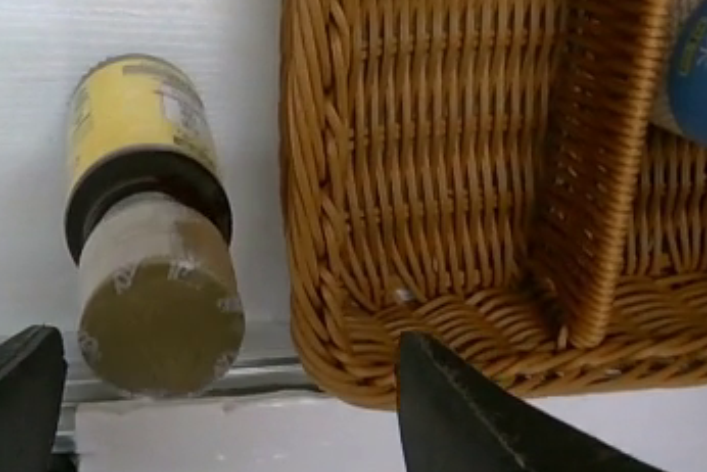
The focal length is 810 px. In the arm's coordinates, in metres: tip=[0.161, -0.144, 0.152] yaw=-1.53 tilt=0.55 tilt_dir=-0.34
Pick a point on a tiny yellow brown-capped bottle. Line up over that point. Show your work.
Tiny yellow brown-capped bottle: at (150, 219)
Going straight down, the gripper lands at: (225, 347)
Error right in the picture ≈ -0.012 m
Error up in the picture ≈ 0.024 m
Picture right, in the arm's axes = (cos(yaw), sin(yaw)) = (cos(-1.53), sin(-1.53)) = (0.041, -0.999)
Picture up, in the arm's axes = (-sin(yaw), cos(yaw)) = (0.999, 0.041)
Move = error right * picture right + error up * picture up = -0.012 * (0.041, -0.999) + 0.024 * (0.999, 0.041) = (0.023, 0.013) m
Goal = tip + move = (0.161, -0.144) + (0.023, 0.013) = (0.184, -0.131) m
Distance to move = sqrt(0.023^2 + 0.013^2) = 0.026 m
Lined up to begin with (within 0.02 m)? 0.026 >= 0.02, so no
